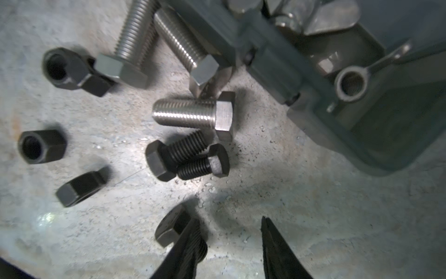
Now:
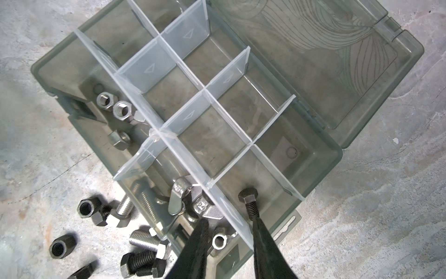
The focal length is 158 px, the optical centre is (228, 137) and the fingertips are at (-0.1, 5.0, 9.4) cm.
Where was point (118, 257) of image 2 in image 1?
[142, 157]
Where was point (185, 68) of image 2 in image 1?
out of view
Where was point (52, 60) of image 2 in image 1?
out of view
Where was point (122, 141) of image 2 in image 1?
out of view
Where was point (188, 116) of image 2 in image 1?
out of view
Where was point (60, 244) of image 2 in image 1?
[34, 139]
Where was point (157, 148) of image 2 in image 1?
out of view
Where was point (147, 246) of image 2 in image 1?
[191, 119]
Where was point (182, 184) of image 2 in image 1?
out of view
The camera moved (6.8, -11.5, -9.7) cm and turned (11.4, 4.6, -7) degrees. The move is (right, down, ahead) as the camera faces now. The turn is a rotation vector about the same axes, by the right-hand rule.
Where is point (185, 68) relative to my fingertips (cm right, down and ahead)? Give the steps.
In image 1: out of view, so can't triangulate
Depth by eye ≈ 17.0 cm
Right of the camera ≈ -4.7 cm
Down from the camera ≈ -7.0 cm
Offset = (right, down, depth) − fingertips = (-4.7, -7.0, 17.0) − (-0.1, 5.0, 9.4) = (-4.6, -12.0, 7.6) cm
Between the fingers? no
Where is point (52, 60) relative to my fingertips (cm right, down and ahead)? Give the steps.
In image 1: out of view, so can't triangulate
Depth by eye ≈ 17.5 cm
Right of the camera ≈ -19.7 cm
Down from the camera ≈ -8.1 cm
Offset = (right, down, depth) − fingertips = (-19.7, -8.1, 17.5) − (-0.1, 5.0, 9.4) = (-19.6, -13.1, 8.1) cm
Between the fingers? no
